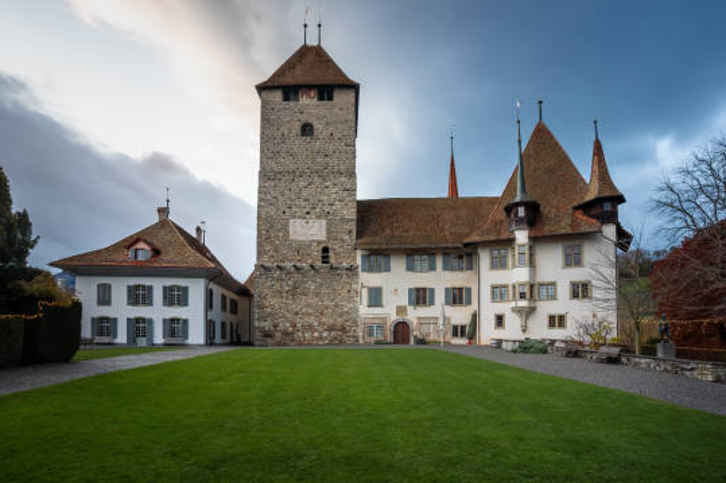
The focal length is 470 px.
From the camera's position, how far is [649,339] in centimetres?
2434

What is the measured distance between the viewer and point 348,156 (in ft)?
120

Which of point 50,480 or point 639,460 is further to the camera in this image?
point 639,460

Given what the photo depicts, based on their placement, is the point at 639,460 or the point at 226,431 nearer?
the point at 639,460

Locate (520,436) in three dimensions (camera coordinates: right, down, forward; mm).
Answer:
(2302, 2853, 6944)

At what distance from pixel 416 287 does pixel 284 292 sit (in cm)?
967

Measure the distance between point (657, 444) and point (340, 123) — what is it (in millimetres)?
32936

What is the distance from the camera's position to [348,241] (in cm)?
3534

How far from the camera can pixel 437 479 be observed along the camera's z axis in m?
5.20

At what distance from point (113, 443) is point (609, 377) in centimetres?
1356

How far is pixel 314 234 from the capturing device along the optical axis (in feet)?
116

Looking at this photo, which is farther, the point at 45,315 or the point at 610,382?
the point at 45,315

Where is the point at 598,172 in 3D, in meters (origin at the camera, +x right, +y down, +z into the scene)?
(14.75, -4.30, 29.73)

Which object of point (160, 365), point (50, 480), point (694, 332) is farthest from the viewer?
point (694, 332)

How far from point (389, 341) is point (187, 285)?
14.6 metres

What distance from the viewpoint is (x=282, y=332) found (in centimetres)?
3461

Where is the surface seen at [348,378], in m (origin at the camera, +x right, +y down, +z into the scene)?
(-0.40, 3.68, 12.71)

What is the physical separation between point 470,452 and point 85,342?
1223 inches

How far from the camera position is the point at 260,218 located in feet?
117

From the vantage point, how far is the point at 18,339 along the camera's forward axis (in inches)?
639

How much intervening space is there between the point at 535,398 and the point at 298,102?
31.7 metres

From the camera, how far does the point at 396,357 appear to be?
2020cm

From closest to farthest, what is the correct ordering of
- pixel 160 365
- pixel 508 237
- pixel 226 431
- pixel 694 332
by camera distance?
pixel 226 431 < pixel 160 365 < pixel 694 332 < pixel 508 237
